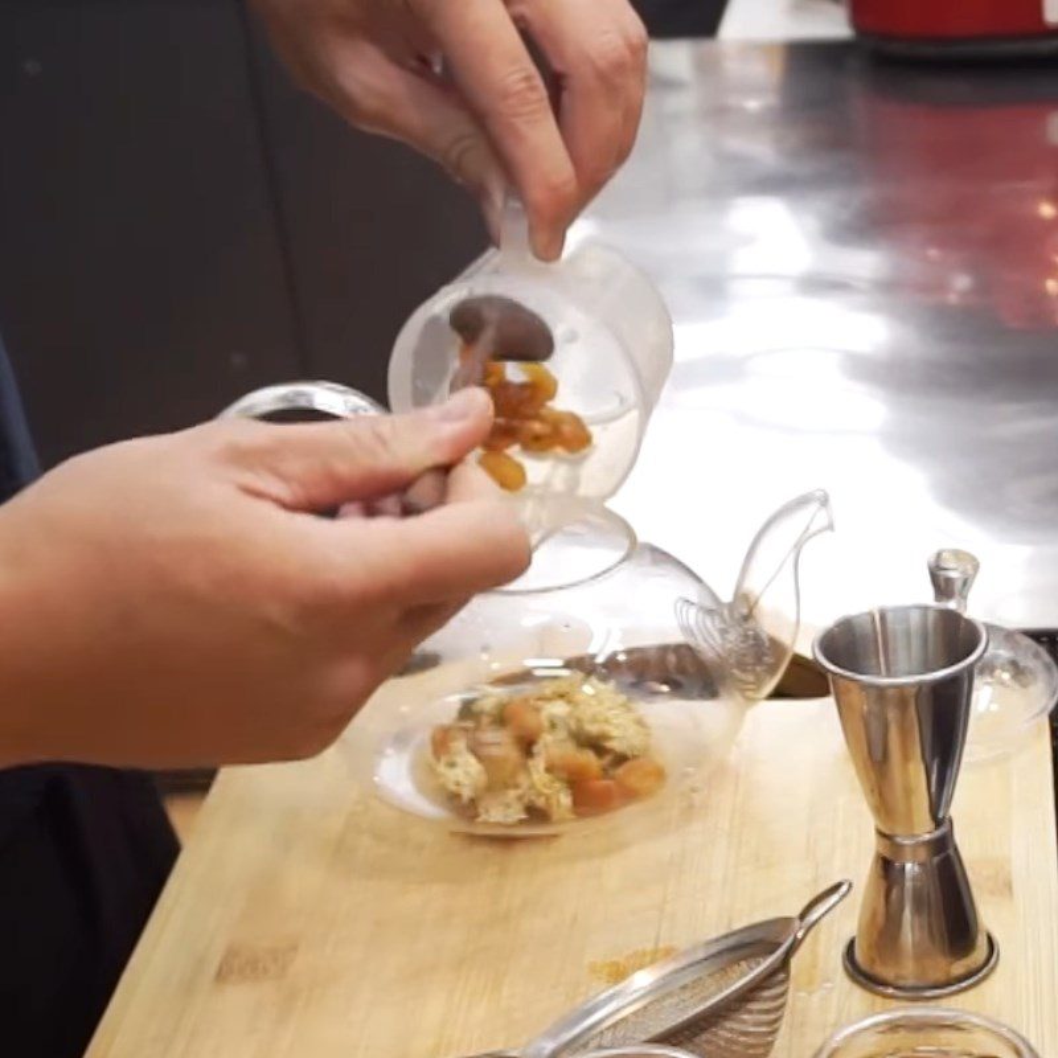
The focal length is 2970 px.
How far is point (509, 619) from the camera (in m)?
0.933
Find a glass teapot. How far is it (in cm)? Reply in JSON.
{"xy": [574, 668], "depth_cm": 92.5}
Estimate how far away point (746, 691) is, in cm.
93.3
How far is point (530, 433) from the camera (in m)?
0.905
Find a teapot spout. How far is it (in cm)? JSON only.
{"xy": [761, 603], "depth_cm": 93.4}
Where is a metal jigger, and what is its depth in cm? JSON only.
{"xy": [910, 794], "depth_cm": 82.8}
